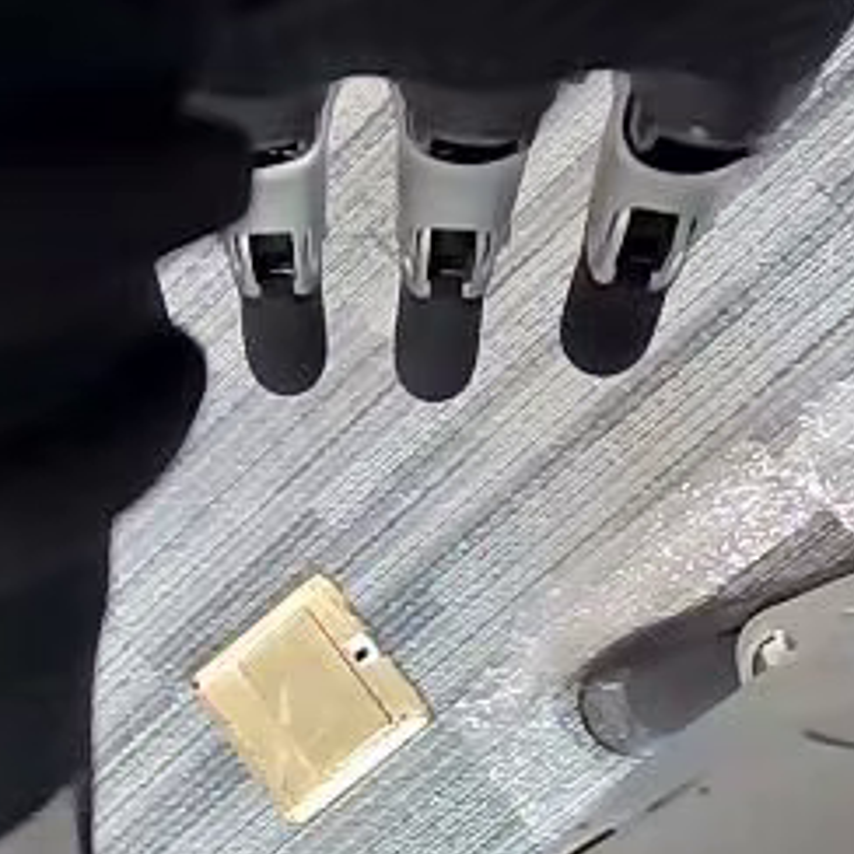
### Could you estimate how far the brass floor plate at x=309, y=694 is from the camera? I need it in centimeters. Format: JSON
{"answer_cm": 62.0}

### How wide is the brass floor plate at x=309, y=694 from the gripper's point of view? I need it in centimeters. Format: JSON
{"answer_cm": 10.5}

